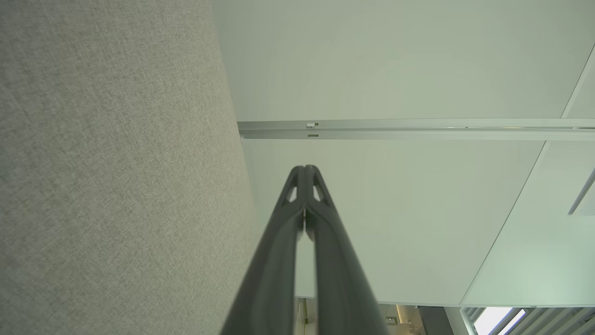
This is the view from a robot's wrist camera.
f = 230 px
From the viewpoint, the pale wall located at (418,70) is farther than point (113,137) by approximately 456 millimetres.
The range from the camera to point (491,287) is 1020 millimetres.
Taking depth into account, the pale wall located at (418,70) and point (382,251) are 727 millimetres apart.
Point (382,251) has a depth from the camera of 964 millimetres.
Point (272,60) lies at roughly 610 millimetres from the camera.
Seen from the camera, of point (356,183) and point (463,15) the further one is point (356,183).
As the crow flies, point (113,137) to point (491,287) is 1487 millimetres.
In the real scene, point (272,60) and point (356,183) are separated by 481 millimetres, point to point.
